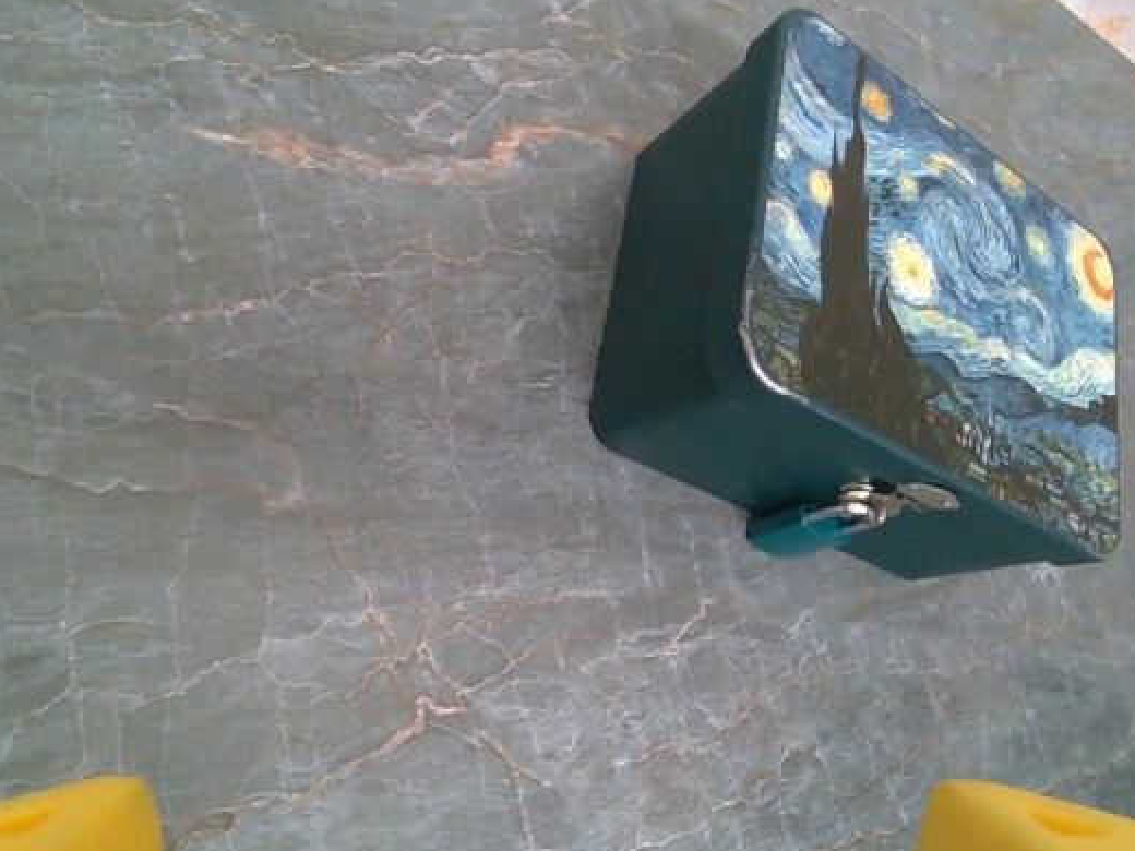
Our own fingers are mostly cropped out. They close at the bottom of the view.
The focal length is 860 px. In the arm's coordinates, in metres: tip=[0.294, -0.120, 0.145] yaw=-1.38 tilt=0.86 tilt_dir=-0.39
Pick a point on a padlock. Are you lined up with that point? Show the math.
Padlock: at (804, 529)
Going straight down, the gripper lands at: (241, 763)
Gap right in the image ≈ 0.172 m
Gap up in the image ≈ 0.070 m
Image right, in the arm's axes = (cos(yaw), sin(yaw)) = (cos(-1.38), sin(-1.38)) = (0.190, -0.982)
Image up, in the arm's axes = (-sin(yaw), cos(yaw)) = (0.982, 0.190)
Move = gap right × image right + gap up × image up = 0.172 × (0.190, -0.982) + 0.070 × (0.982, 0.190) = (0.101, -0.156) m
Goal = tip + move = (0.294, -0.120) + (0.101, -0.156) = (0.395, -0.276) m
Length of the move = √(0.101² + (-0.156)²) = 0.186 m
Lined up (within 0.02 m)? 0.186 ≥ 0.02, so no
